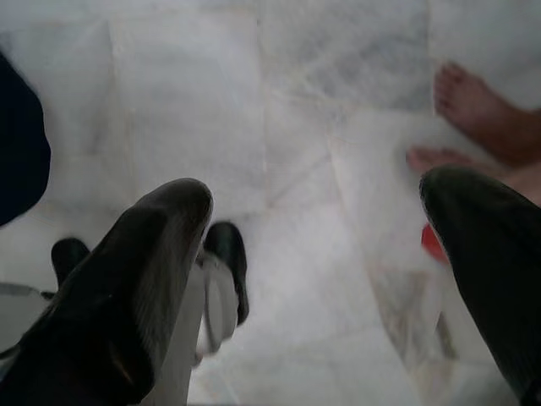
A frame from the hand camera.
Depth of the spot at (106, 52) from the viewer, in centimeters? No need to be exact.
61 cm
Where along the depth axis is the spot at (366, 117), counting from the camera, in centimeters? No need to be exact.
65 cm
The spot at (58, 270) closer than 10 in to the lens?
no
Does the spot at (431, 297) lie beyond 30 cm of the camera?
yes
